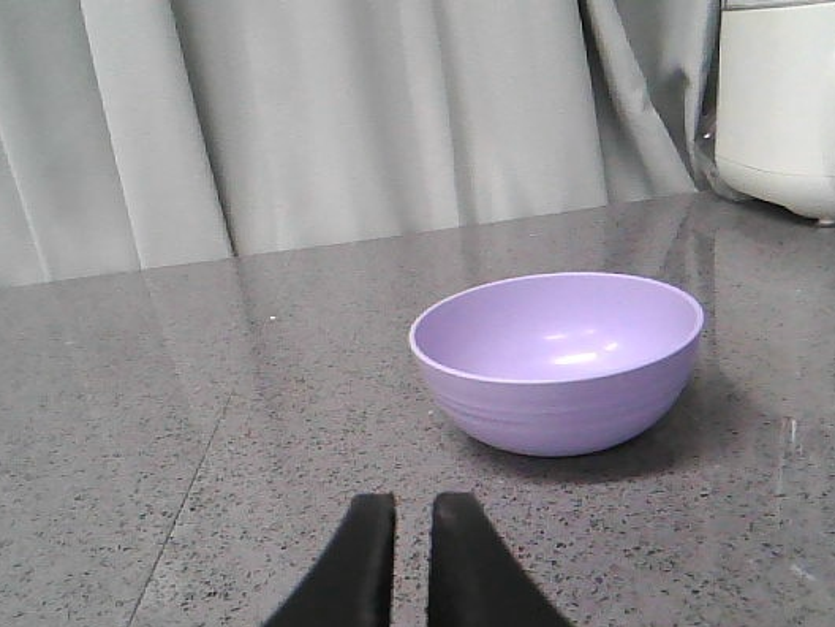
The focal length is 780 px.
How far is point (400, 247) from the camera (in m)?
0.742
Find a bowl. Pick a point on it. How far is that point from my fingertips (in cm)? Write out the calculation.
Where the fingertips would meet: at (414, 551), depth ~ 12.0 cm
Bowl: at (547, 364), depth ~ 41.3 cm
Forward = object depth - fingertip depth = 41.3 - 12.0 = 29.3 cm
Right of the fingertips ~ 7.1 cm
Down from the fingertips ~ -2.5 cm
Total distance = sqrt(forward**2 + right**2 + down**2) = sqrt(29.3**2 + 7.1**2 + (-2.5)**2) = 30.3 cm
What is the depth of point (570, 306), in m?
0.416
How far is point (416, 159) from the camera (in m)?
0.774
